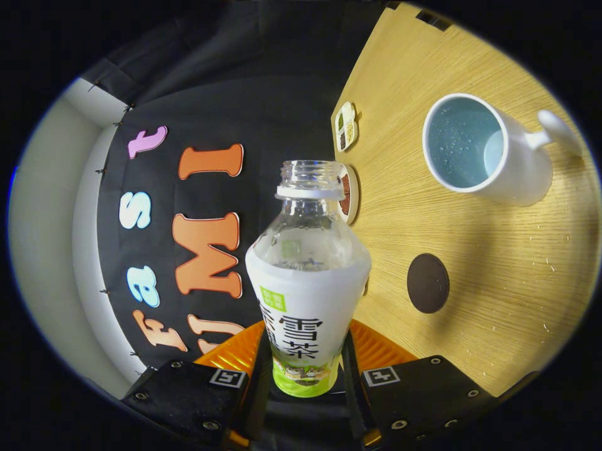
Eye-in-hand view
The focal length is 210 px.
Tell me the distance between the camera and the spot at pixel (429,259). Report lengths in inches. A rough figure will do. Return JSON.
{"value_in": 11}
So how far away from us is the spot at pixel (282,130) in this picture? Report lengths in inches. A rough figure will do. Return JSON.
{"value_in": 32}
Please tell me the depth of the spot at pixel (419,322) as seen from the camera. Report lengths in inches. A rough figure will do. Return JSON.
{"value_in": 11}
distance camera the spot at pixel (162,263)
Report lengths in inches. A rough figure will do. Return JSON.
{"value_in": 29}
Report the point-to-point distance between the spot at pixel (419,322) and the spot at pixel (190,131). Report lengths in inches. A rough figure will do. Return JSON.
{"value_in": 46}
